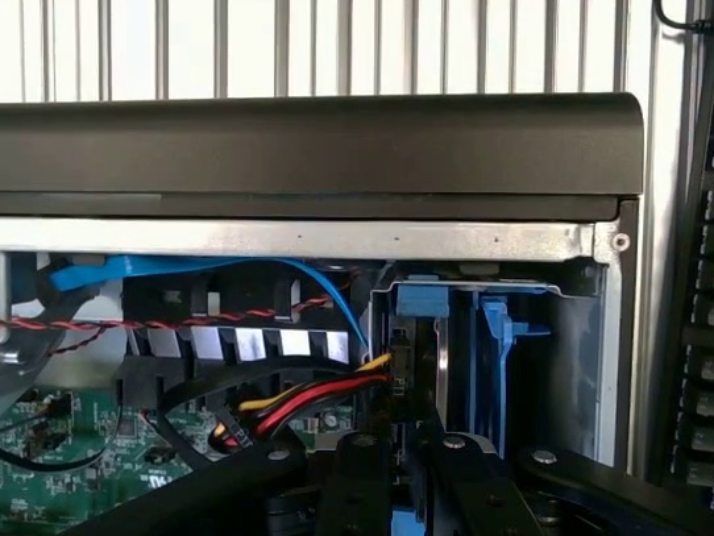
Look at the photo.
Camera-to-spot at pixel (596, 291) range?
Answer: 0.155 meters
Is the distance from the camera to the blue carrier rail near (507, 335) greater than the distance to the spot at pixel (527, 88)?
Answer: Nope
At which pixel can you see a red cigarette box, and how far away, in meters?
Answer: Not found
